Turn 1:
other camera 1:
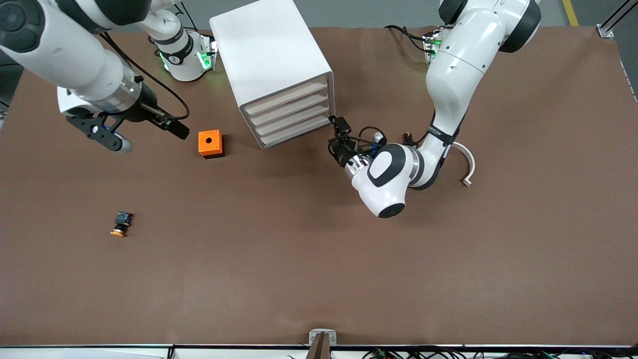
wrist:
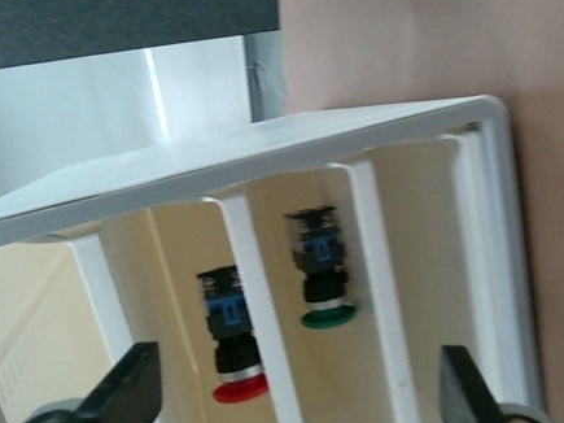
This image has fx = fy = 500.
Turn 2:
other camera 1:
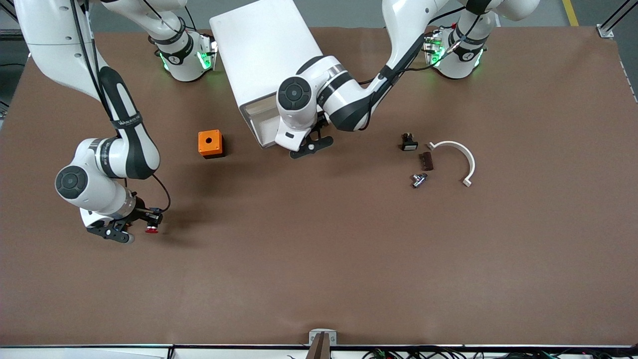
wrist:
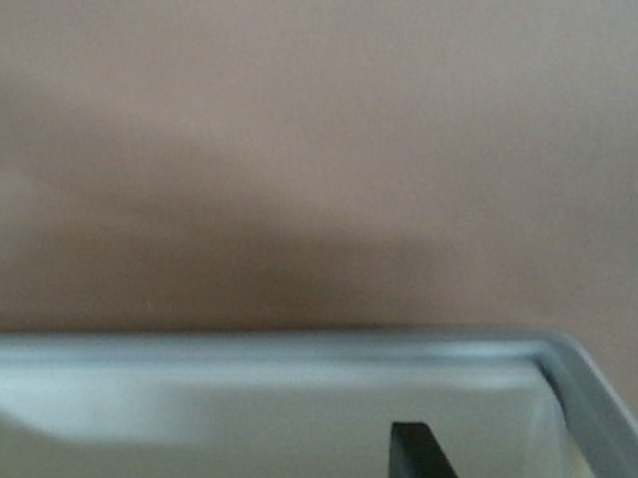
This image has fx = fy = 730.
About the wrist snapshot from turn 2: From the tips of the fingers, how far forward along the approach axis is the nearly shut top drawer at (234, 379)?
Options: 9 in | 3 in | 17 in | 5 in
5 in
